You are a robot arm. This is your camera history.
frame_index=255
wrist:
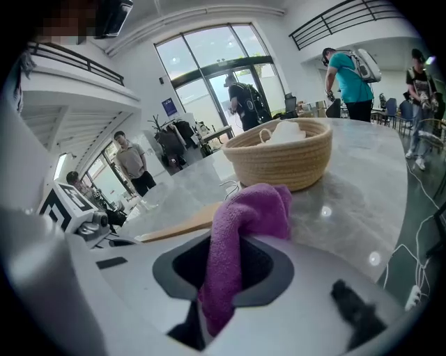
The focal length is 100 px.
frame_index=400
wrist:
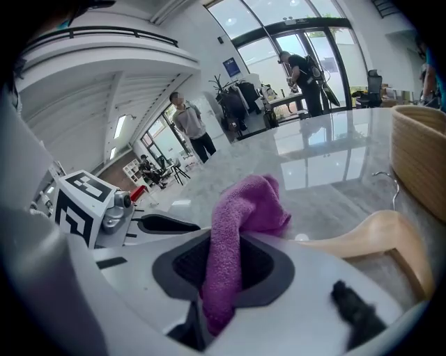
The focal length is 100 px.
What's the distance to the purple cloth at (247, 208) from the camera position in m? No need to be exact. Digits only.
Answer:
0.1
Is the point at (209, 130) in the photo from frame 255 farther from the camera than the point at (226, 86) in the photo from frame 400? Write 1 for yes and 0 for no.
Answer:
1
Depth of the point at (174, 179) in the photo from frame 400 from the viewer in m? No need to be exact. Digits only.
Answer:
3.8
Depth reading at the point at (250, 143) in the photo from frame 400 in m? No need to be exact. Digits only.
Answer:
0.4
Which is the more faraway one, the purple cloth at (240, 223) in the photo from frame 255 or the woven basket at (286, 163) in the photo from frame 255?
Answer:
woven basket
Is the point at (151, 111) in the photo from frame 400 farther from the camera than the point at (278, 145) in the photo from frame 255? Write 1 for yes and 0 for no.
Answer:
1
